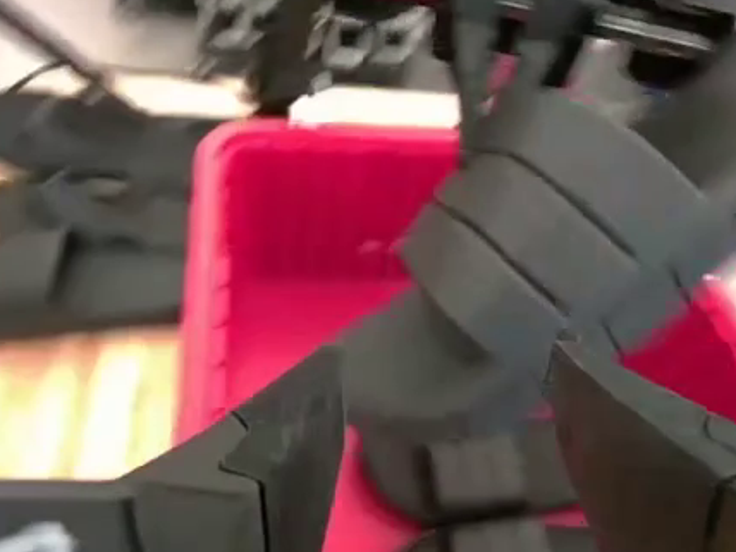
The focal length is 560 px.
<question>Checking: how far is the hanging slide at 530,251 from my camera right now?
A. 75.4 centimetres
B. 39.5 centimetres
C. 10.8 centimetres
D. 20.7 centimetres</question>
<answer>D. 20.7 centimetres</answer>
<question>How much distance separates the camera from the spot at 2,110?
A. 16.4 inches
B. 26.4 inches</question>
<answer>B. 26.4 inches</answer>
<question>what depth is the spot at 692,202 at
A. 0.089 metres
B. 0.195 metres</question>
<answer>B. 0.195 metres</answer>
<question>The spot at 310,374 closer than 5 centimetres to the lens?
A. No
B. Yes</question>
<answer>A. No</answer>
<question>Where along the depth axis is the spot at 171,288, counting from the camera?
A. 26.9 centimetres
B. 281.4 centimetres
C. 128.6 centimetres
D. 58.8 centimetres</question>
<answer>D. 58.8 centimetres</answer>
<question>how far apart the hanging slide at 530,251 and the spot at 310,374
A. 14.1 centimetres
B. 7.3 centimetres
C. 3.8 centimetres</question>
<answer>A. 14.1 centimetres</answer>
